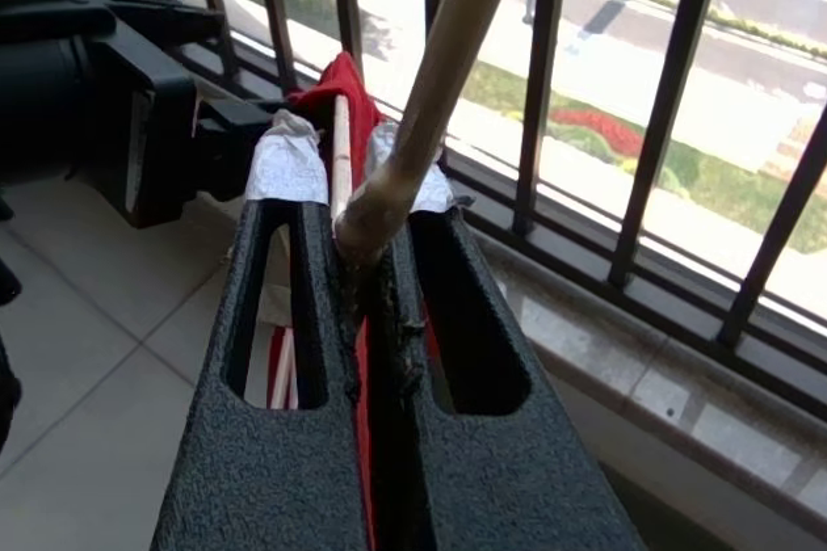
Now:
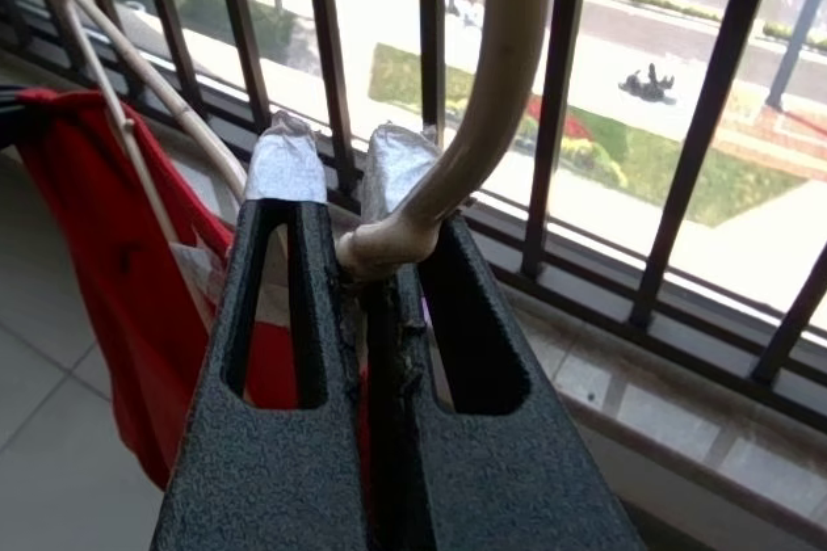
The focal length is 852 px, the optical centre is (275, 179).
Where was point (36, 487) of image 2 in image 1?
[102, 449]
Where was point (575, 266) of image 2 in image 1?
[665, 281]
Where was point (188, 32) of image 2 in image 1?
[290, 20]
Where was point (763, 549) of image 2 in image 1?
out of view
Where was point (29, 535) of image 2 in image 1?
[93, 495]
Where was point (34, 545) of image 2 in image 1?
[97, 504]
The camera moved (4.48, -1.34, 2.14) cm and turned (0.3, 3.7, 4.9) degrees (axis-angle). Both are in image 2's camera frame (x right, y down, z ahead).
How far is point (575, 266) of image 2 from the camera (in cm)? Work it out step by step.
Match in image 1: (665, 281)
Lens distortion: small
Without the rotation = (665, 281) rotated by (-0.3, -3.7, -4.9) degrees = (608, 252)
Parallax in x = 608 - 575 = 33 px
Pixels from centre = 608 - 275 = 333 px
Depth = (focal length * move right - pixels from centre * move ahead) / parallax = (852 * 4.48 - 333 * 2.14) / 33 = (3816.96 - 712.62) / 33 = 3104.34 / 33 = 94.1 cm
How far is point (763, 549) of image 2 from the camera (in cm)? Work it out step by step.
Match in image 1: out of view, so can't triangulate
Depth by eye ~ 91.3 cm
